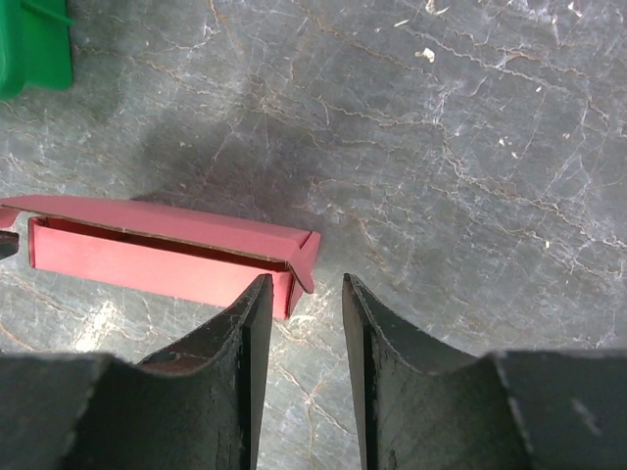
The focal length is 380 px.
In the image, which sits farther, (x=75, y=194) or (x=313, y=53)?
(x=75, y=194)

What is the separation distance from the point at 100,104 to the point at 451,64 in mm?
216

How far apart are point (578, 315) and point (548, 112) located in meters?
0.123

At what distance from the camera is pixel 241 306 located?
4.28 inches

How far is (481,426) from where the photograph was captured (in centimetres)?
4.1

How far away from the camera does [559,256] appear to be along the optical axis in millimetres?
225

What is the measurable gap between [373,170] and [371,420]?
0.538 feet

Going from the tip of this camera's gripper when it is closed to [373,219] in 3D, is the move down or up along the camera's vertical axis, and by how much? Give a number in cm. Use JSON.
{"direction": "up", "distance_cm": 2.8}

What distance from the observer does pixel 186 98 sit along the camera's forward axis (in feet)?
0.771

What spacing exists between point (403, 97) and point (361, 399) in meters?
0.173

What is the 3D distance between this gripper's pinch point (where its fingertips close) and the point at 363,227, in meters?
0.097

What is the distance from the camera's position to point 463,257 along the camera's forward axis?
0.232 m

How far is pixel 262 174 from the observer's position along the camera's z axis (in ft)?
0.782

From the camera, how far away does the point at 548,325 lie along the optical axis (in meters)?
0.234

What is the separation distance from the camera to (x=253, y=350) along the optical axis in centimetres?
10.4

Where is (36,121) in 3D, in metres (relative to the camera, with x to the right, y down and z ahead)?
(-0.182, -0.075, 0.250)

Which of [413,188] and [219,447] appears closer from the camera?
[219,447]

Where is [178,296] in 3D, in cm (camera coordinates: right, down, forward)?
(-6.0, 2.7, 17.3)

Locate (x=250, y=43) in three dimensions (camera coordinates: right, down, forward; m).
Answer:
(-0.036, -0.113, 0.224)

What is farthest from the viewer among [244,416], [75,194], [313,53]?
[75,194]

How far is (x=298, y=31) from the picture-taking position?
220mm

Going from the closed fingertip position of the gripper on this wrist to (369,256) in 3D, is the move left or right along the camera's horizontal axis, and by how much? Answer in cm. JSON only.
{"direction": "right", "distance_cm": 3.8}

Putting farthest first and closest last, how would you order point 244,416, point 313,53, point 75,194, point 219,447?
point 75,194
point 313,53
point 244,416
point 219,447

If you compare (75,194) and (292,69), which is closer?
(292,69)

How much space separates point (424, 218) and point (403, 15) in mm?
116

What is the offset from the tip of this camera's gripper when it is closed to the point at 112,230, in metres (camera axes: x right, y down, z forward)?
(-0.089, -0.021, 0.025)

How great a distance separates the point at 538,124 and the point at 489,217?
58 mm
